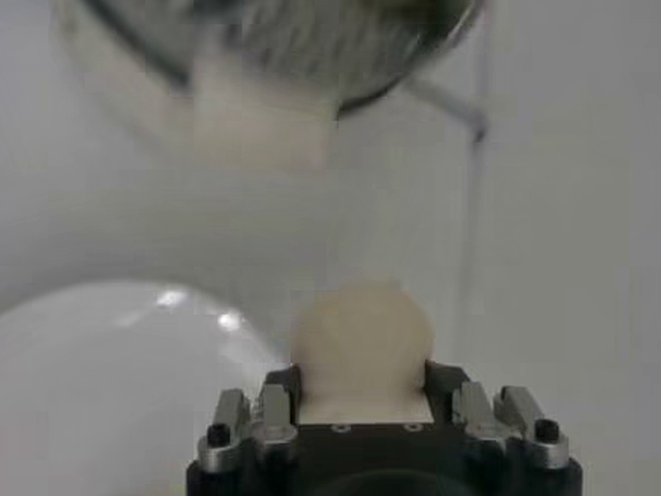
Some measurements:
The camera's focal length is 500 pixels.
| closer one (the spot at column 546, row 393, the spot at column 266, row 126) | spot at column 266, row 126 |
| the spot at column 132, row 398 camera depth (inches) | 16.5 |
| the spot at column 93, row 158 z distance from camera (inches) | 16.7 |
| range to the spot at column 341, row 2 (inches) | 14.2 |
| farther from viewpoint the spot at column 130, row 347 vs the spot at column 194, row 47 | spot at column 130, row 347 |
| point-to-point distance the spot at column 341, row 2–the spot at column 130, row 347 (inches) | 12.5 |
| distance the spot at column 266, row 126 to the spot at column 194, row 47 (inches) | 2.2 |
